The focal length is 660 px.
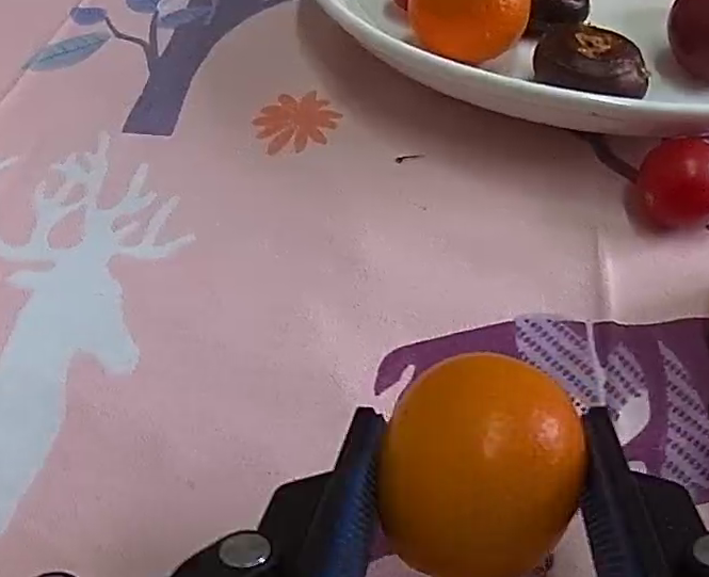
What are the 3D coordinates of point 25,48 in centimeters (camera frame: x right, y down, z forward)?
(-17.6, -11.9, 29.5)

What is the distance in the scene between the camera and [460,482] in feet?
0.32

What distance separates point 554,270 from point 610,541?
116 mm

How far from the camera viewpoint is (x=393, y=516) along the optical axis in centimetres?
10.3

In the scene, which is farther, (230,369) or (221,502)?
(230,369)

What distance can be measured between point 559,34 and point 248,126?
0.12 m

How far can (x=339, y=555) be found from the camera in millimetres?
81

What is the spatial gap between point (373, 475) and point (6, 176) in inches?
8.22

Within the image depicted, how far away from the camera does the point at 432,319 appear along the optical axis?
0.18m

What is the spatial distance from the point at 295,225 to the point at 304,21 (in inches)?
4.74

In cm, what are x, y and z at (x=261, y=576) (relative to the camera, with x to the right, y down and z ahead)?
(-1.3, 3.5, 7.5)

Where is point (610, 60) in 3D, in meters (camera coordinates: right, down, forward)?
(0.085, -0.079, 0.202)

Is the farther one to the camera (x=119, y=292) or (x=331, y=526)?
(x=119, y=292)

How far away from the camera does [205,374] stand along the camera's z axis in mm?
182

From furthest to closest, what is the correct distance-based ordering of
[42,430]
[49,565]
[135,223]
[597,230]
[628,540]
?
[135,223] → [597,230] → [42,430] → [49,565] → [628,540]

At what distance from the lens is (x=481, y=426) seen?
0.326 feet

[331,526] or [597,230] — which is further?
[597,230]

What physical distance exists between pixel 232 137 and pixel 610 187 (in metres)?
0.14

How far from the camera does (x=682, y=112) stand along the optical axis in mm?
175

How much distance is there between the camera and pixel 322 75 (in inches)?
9.92

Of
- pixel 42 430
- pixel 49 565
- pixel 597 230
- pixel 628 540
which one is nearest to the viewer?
pixel 628 540

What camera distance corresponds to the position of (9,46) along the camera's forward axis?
0.979ft
